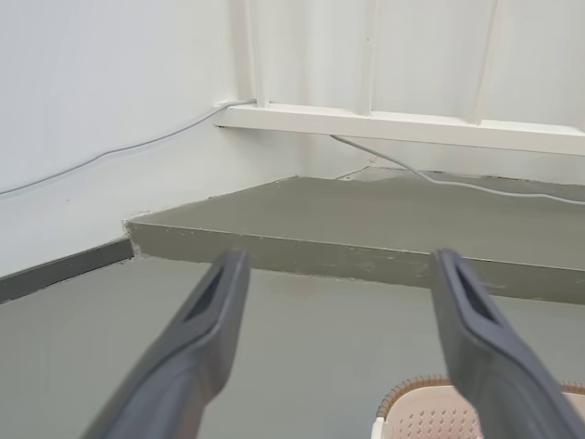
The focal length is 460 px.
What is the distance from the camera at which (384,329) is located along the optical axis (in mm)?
709

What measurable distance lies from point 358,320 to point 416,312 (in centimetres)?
10.1

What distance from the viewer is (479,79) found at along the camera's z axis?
2.370 ft

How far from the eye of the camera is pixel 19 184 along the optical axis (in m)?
0.722

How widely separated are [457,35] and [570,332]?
0.598 m

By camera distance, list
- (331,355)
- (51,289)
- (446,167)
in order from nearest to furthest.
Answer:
(331,355)
(51,289)
(446,167)

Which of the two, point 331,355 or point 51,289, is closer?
point 331,355

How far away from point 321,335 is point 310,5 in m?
0.592

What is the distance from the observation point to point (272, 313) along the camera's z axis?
0.751 meters

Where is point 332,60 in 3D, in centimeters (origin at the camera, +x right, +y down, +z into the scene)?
(8.3, -32.4, 92.6)

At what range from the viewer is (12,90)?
2.159 ft

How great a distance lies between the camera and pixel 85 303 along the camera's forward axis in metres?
0.780

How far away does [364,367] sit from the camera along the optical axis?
647 millimetres

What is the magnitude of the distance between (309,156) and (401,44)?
0.989ft

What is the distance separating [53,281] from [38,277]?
26 mm

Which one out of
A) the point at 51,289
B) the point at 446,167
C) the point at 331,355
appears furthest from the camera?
the point at 446,167

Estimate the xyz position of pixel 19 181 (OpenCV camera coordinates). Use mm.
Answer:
(-421, -59, 720)

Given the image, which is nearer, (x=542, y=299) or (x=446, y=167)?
(x=542, y=299)

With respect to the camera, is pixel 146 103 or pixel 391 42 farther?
pixel 391 42

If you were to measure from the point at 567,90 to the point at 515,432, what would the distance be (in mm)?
1021

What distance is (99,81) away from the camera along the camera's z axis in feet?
2.336

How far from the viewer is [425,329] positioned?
0.704 m

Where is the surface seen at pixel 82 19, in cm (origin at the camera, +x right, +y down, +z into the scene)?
(-29.6, -28.3, 66.1)
